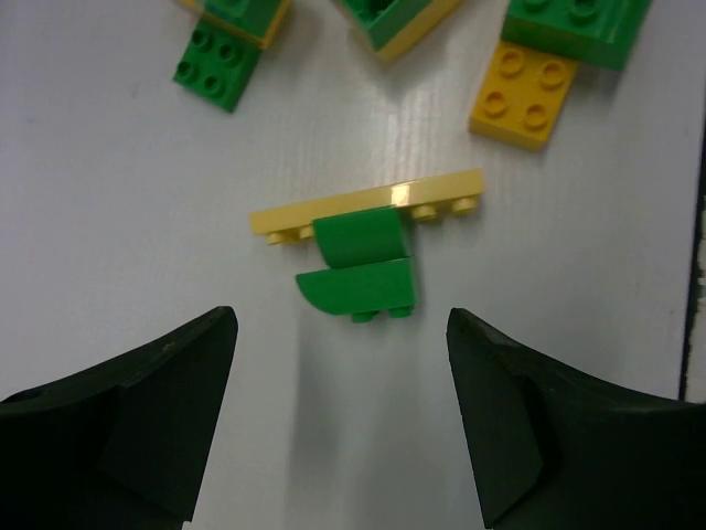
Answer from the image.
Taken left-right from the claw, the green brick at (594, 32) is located 8.7 cm right.
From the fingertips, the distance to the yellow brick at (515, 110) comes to 10.5 cm.
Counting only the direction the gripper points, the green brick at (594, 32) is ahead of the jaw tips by 7.3 cm.
